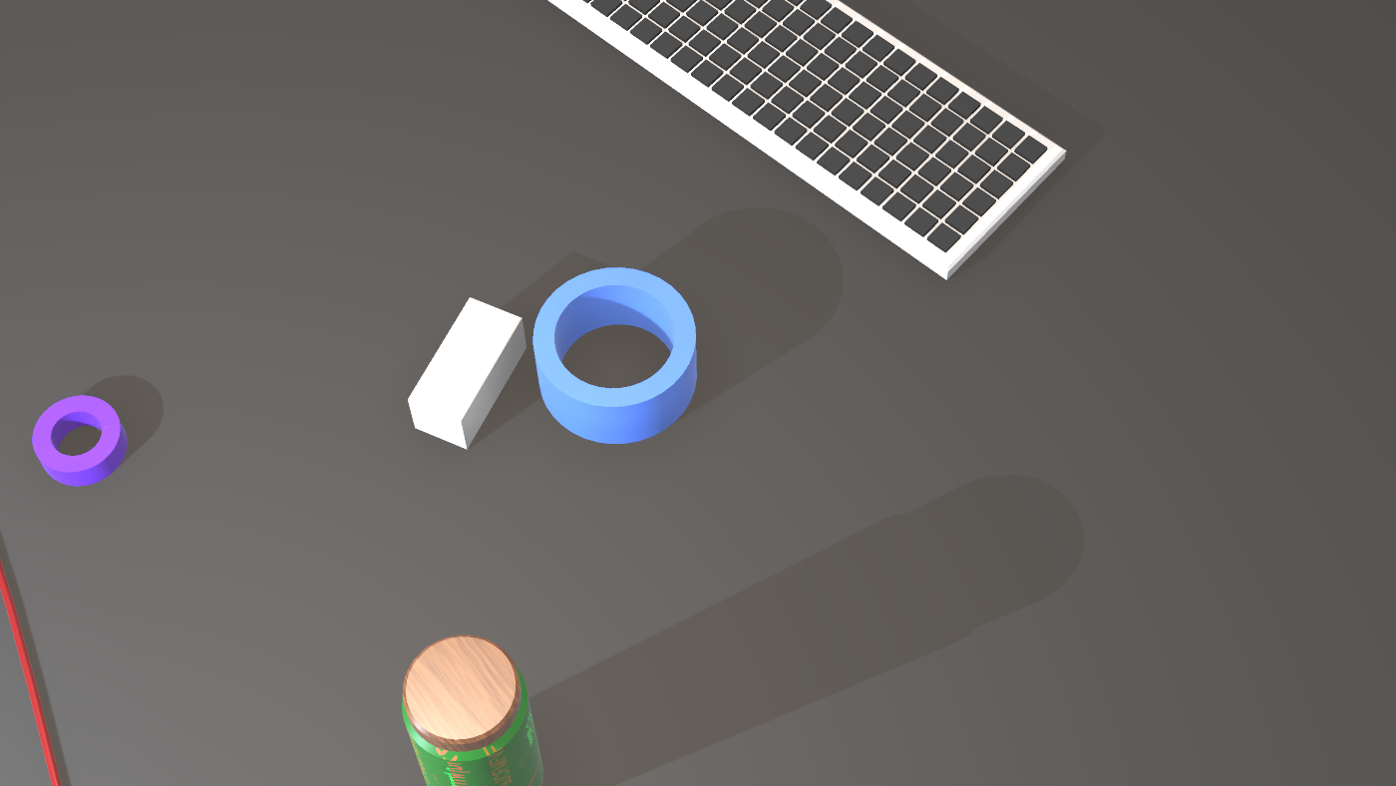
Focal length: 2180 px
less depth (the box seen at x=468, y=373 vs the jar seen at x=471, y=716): the jar
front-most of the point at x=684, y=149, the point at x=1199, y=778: the point at x=1199, y=778
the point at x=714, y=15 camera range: 1.54 metres
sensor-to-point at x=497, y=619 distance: 1.33 metres
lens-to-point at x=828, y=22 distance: 1.53 metres
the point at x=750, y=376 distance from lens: 1.41 metres
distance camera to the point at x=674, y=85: 1.52 metres
